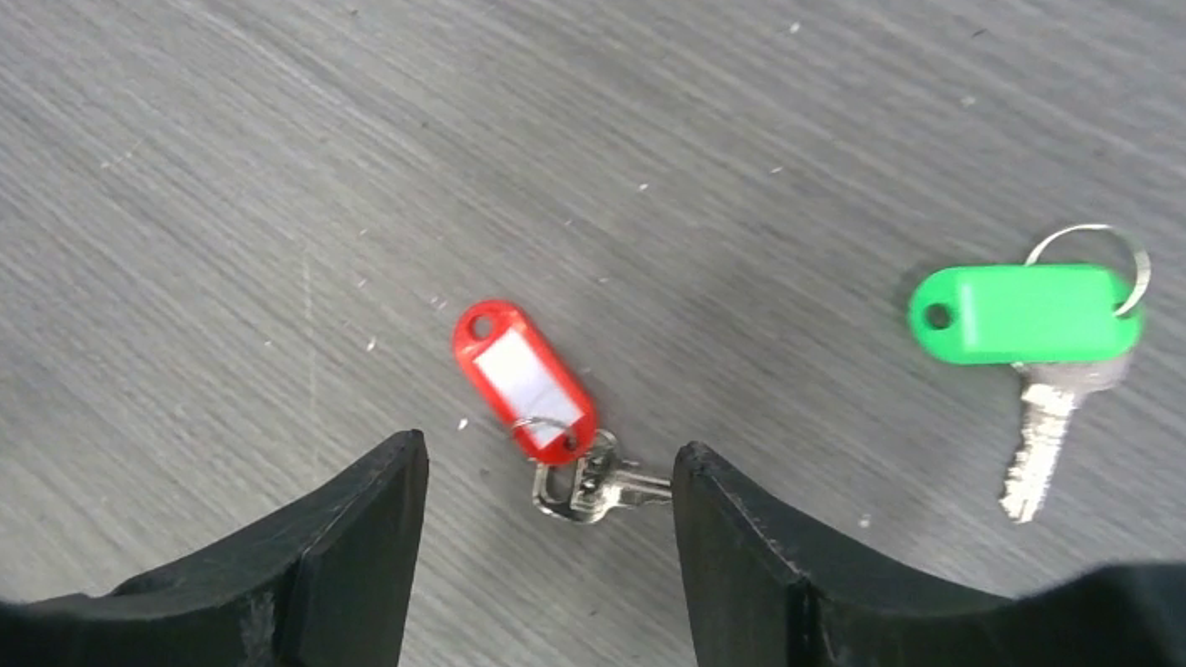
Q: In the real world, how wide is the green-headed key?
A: 0.021 metres or so.
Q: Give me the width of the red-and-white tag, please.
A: Maybe 0.022 metres.
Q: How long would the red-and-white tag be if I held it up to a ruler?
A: I'd say 0.049 metres.
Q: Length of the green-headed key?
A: 0.049 metres.
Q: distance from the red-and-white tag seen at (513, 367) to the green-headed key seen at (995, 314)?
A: ~0.112 metres
